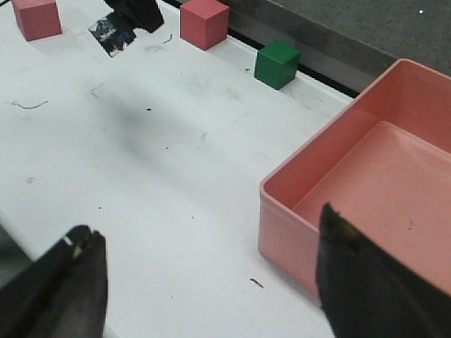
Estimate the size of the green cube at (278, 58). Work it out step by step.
Real size ≈ 6.6 cm
Endpoints: (266, 84), (286, 44)
Size in pixels = √((286 − 266)² + (84 − 44)²) = 45 px
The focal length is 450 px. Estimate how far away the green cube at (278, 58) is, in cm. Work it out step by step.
Distance = focal length × real size / size in pixels = 450 × 6.6 / 45 = 66.0 cm
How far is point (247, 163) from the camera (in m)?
0.584
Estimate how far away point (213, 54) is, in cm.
75.8
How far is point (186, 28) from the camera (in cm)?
76.5
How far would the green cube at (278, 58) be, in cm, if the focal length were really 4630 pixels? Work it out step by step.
Distance = focal length × real size / size in pixels = 4630 × 6.6 / 45 = 679.1 cm
